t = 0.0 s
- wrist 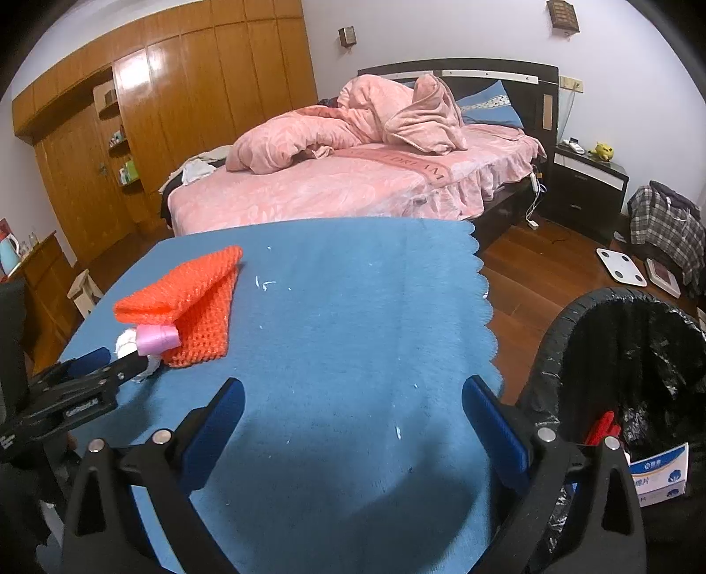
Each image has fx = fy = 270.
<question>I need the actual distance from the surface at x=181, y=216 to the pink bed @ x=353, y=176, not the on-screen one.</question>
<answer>approx. 59.0 centimetres</answer>
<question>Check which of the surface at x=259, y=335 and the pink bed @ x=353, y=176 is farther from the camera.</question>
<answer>the pink bed @ x=353, y=176</answer>
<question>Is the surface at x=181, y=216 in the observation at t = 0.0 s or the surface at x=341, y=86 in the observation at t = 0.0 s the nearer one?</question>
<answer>the surface at x=181, y=216 in the observation at t = 0.0 s</answer>
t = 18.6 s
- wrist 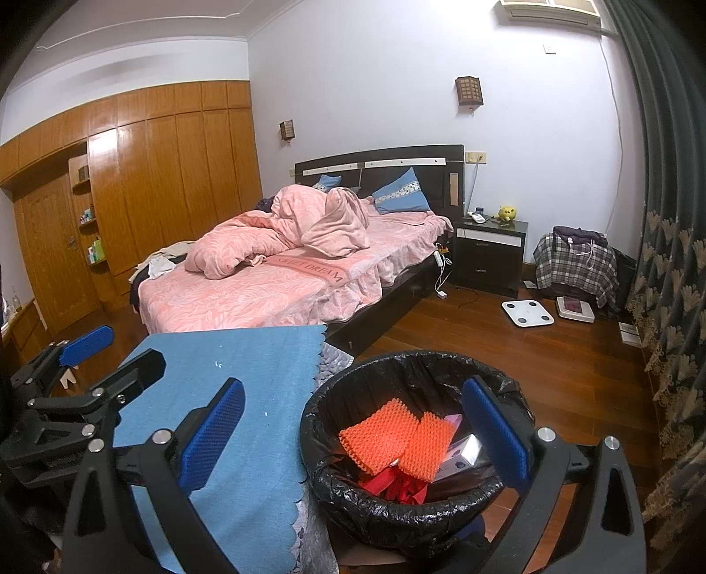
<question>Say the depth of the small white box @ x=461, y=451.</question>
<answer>approx. 35.1 centimetres</answer>
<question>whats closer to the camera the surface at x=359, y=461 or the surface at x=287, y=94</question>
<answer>the surface at x=359, y=461</answer>
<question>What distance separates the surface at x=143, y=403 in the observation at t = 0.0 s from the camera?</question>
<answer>approx. 17.9 centimetres</answer>
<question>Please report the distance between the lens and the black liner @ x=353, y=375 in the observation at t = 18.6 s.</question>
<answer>approx. 47.7 centimetres</answer>
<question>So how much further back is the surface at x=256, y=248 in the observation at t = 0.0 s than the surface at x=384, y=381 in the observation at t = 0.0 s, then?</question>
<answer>approx. 16.4 centimetres</answer>
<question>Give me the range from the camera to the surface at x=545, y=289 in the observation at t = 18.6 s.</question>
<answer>approx. 153.6 centimetres</answer>
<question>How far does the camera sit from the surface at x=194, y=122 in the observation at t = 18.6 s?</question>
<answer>approx. 241.1 centimetres</answer>
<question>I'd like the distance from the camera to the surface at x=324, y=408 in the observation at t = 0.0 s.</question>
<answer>approx. 17.0 centimetres</answer>
